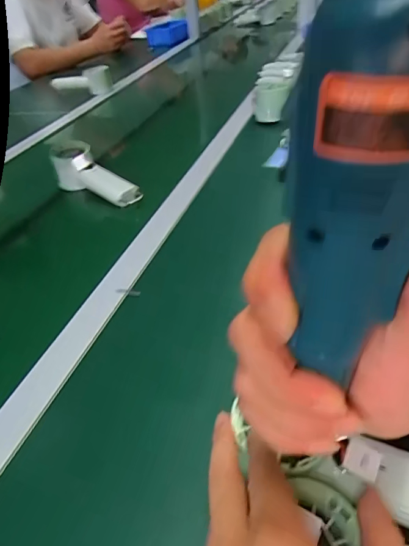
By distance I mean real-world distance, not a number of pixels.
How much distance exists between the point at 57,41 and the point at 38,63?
278mm

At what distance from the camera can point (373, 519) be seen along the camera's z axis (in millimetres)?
198

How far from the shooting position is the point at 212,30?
63.98 inches

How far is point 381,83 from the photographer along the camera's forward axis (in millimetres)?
82

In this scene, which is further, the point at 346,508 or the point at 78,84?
the point at 78,84

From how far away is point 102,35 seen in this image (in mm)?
1372

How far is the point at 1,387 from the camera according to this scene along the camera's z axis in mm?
1000

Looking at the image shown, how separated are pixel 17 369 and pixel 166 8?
171.7 centimetres

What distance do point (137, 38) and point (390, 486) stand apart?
1776mm

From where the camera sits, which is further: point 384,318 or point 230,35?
point 230,35

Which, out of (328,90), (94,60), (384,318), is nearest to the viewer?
(328,90)

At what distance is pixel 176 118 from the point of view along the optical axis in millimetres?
1872

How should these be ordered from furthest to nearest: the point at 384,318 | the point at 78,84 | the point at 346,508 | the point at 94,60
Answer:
the point at 94,60 > the point at 78,84 > the point at 346,508 > the point at 384,318

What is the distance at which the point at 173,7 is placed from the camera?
1812mm

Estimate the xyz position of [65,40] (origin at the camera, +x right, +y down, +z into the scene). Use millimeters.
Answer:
(-560, -939, 1561)

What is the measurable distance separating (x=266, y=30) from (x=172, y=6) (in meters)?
0.501

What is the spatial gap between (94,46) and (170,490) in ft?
4.746

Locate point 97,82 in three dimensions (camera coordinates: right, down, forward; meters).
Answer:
(-0.293, -0.523, 1.061)

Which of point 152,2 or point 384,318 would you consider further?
point 152,2

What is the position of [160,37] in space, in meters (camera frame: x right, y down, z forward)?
(-0.161, -0.866, 1.424)

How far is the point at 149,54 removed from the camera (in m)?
1.478

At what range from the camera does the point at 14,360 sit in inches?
39.64

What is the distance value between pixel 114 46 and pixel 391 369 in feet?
5.166
